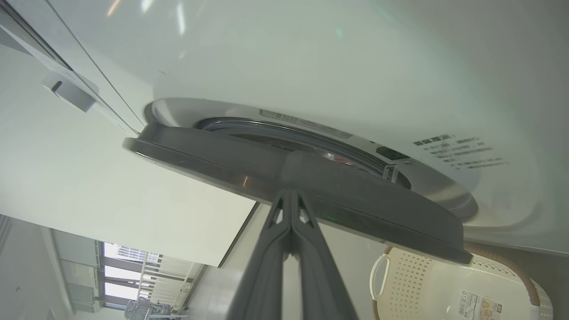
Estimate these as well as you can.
Query: Could you estimate how far the surface at (431, 51) is from the camera?
[a] 4.0 cm
[b] 7.6 cm
[c] 14.5 cm
Result: [b]
Query: From where this photo was taken, how far away is the surface at (520, 47)?
[a] 6.4 cm
[b] 2.9 cm
Result: [a]
Query: How far back from the lens is the surface at (482, 27)?
[a] 6.4 cm
[b] 3.4 cm
Result: [a]
Query: The surface at (494, 54) — depth?
[a] 7.0 cm
[b] 13.3 cm
Result: [a]
Query: Determine whether the surface at (384, 32) is positioned at a distance of less than 3 cm from the camera.
[a] Yes
[b] No
Result: [b]
Query: Distance of the surface at (464, 33) from the lens?
[a] 27.7 cm
[b] 6.7 cm
[c] 3.3 cm
[d] 13.6 cm
Result: [b]
Query: camera to the surface at (449, 46) distance pls
[a] 3.3 cm
[b] 7.3 cm
Result: [b]
Query: What's the 3D distance the surface at (431, 51) to the surface at (494, 54), in cm?
Result: 2.0 cm
